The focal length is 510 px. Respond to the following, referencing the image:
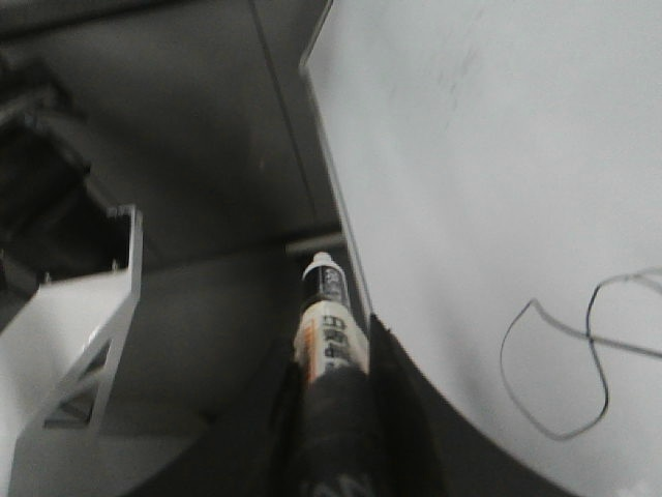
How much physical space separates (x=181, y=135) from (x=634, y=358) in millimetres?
910

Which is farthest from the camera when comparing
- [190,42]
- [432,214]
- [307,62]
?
[190,42]

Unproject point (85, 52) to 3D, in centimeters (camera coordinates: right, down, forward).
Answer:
(-39.8, -30.2, 84.4)

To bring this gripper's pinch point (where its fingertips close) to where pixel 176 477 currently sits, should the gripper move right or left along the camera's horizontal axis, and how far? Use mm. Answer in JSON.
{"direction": "left", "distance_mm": 22}

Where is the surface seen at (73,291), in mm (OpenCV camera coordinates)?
(-265, 57, 536)

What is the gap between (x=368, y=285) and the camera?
58.1cm

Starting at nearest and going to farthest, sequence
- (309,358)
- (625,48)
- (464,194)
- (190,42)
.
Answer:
(309,358)
(625,48)
(464,194)
(190,42)

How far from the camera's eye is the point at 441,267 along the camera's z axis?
0.459 metres

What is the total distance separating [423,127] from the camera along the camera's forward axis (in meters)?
0.492

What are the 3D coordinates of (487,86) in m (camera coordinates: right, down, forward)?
(0.129, -0.121, 0.413)

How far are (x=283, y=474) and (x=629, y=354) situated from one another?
0.293 m

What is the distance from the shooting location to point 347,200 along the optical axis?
25.31 inches

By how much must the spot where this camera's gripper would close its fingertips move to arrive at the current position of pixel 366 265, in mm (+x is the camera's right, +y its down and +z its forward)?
(42, 1, 470)

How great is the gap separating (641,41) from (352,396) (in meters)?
0.309

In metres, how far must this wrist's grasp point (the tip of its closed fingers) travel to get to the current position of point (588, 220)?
0.267

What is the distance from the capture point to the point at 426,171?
48.6 cm

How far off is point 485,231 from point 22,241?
392 mm

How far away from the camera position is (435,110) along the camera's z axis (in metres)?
0.475

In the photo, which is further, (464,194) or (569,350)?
(464,194)

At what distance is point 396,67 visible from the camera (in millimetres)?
541

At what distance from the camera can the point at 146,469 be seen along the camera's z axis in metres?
0.718

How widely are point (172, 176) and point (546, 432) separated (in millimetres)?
953

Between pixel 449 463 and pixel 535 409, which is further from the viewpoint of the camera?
pixel 535 409

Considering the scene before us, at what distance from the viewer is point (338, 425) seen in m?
0.076

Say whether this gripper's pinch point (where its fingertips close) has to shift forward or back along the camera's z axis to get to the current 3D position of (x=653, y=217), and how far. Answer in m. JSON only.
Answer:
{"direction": "forward", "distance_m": 0.170}

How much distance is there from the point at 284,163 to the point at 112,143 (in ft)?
1.162

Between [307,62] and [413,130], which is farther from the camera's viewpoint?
[307,62]
